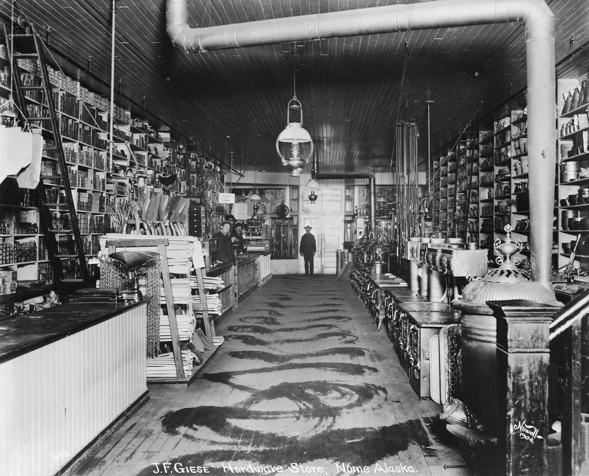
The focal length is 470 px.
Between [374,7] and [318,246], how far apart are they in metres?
13.0

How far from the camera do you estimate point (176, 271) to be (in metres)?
4.50

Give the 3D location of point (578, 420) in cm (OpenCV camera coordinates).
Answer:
(118, 76, 196)

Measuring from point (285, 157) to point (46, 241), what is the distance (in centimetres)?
324

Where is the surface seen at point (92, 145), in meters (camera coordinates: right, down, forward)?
(-2.97, -1.37, 6.95)

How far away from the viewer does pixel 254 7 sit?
186 inches

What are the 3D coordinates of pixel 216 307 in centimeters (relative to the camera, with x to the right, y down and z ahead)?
(-91, 80, 547)

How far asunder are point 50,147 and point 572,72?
6836mm

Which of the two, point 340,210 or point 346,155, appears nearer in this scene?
point 346,155

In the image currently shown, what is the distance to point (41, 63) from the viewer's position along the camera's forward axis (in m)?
5.00

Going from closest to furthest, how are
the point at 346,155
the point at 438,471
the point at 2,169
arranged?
the point at 438,471 < the point at 2,169 < the point at 346,155

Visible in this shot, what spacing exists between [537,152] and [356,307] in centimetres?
509

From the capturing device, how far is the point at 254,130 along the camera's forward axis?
10.0 m

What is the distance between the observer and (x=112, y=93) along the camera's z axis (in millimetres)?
5059

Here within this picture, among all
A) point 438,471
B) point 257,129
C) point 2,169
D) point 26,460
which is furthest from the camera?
point 257,129

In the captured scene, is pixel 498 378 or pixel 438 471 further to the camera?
pixel 438 471

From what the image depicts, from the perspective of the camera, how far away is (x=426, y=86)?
7.02 meters

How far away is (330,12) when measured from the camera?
4457mm

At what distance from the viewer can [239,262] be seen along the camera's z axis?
952cm

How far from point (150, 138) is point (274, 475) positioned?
815 cm

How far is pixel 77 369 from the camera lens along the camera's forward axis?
8.77 ft

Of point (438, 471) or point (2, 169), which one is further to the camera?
point (2, 169)

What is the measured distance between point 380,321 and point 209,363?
8.13ft
